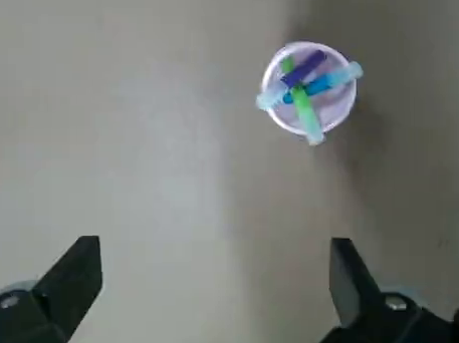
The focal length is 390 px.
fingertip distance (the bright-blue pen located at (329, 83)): 25.7 centimetres
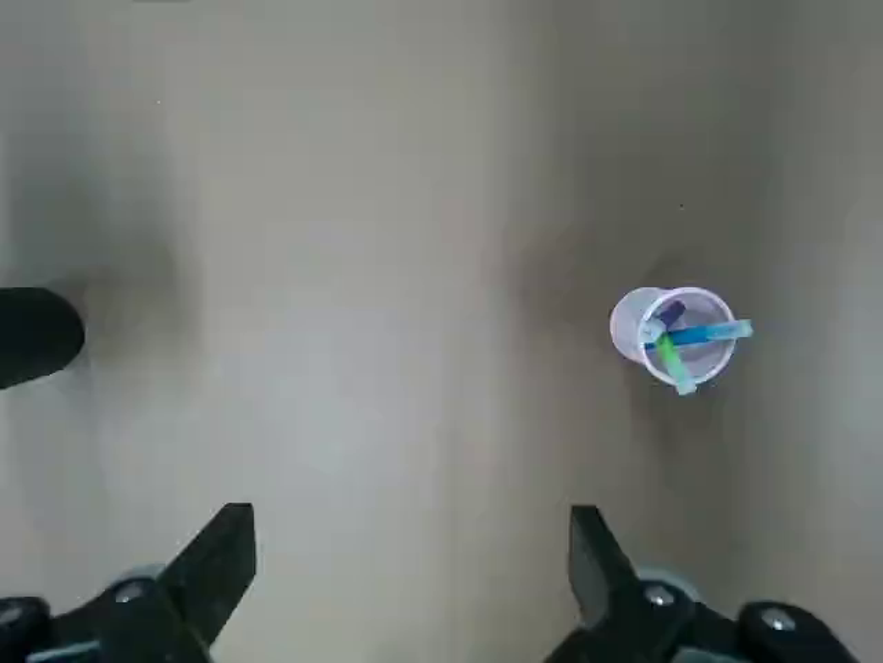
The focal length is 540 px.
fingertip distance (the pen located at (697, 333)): 42.5 centimetres
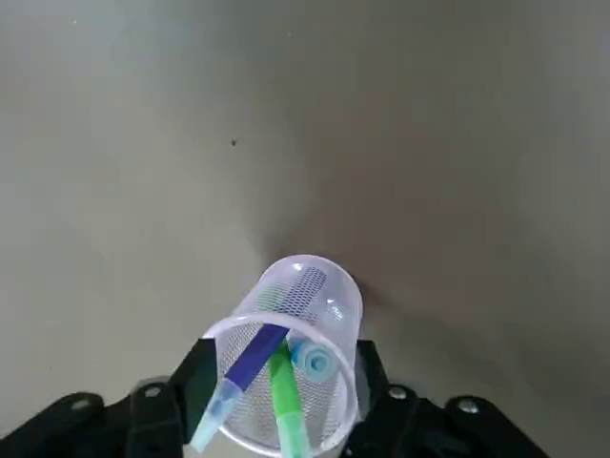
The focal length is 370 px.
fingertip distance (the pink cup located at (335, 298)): 7.1 centimetres
